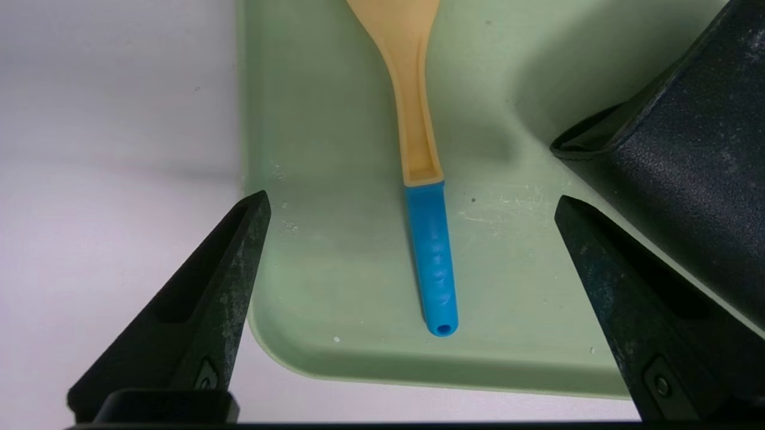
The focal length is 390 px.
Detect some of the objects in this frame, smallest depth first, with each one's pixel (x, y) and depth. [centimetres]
black leather case: [682, 159]; 11.0 cm
spatula with blue handle: [400, 30]; 12.3 cm
green tray: [335, 295]; 17.0 cm

